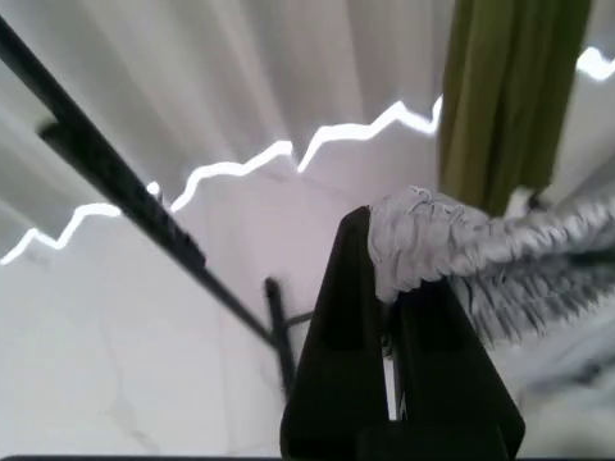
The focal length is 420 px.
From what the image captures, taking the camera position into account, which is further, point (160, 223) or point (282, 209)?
point (282, 209)

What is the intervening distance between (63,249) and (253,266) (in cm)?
61.7

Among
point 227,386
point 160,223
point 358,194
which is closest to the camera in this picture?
point 160,223

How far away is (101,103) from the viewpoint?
103.7cm

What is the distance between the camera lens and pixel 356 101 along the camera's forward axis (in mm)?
1223

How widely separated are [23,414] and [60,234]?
52.0 cm

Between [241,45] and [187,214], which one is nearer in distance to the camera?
[241,45]

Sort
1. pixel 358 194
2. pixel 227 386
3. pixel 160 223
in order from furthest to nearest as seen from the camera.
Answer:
pixel 358 194
pixel 227 386
pixel 160 223

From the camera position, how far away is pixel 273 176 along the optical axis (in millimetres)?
1285

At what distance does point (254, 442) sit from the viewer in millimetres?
893

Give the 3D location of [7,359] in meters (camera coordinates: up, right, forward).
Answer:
(-0.338, -0.783, 1.139)

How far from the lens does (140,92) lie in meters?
1.06

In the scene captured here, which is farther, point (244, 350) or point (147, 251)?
point (147, 251)

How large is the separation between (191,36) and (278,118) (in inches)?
12.82

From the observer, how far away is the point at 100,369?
1.06 m

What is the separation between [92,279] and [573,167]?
53.95 inches

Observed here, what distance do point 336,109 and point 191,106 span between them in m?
0.41

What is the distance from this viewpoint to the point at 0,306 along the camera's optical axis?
123.8 cm

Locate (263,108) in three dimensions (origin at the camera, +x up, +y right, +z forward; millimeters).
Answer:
(342, -121, 1172)

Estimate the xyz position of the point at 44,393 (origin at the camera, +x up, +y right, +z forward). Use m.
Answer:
(-0.403, -0.645, 1.062)

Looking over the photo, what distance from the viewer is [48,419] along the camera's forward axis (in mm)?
1025

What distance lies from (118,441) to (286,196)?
0.73 m

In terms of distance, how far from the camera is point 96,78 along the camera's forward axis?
98.9 centimetres
